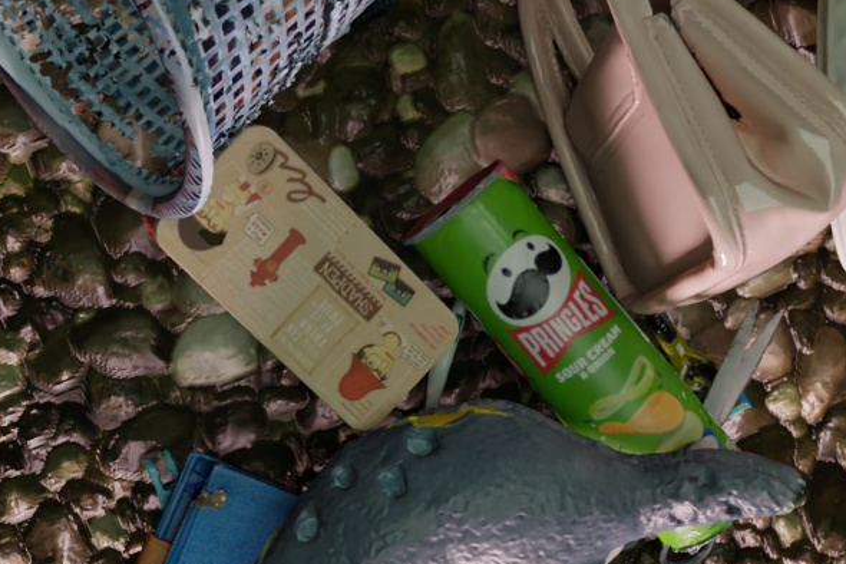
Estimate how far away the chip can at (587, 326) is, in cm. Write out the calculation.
Opposite edges: (452, 193), (667, 451)
Physical size parallel to the image plane: about 18.9 cm
Size in pixels = sqrt((667 - 452)^2 + (451 - 193)^2) = 336 px
Focal length: about 1320 px
Depth = focal length * physical size / size in pixels = 1320 * 18.9 / 336 = 74.2 cm
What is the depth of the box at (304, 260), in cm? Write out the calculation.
Opposite edges: (214, 162), (432, 368)
Physical size parallel to the image plane: about 16.6 cm
Size in pixels = sqrt((432 - 214)^2 + (368 - 162)^2) = 300 px
Depth = focal length * physical size / size in pixels = 1320 * 16.6 / 300 = 73.0 cm
